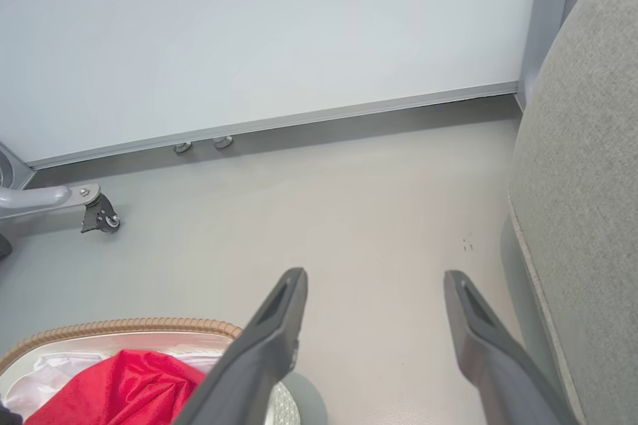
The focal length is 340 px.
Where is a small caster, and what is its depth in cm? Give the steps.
Position in the image: (100, 219)
Endpoints: (100, 193), (100, 231)
Size in the image = 231 - 193 = 38 px
Real size ≈ 6.4 cm
Depth = focal length * real size / size in the image = 340 * 6.4 / 38 = 57.3 cm
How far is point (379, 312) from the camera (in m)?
0.433
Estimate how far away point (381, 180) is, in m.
0.562
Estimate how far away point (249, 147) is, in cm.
67.8
